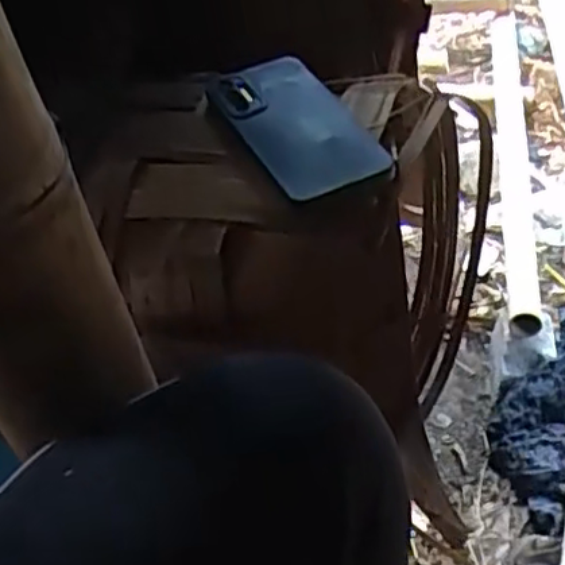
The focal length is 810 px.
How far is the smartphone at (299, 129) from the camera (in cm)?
55.5
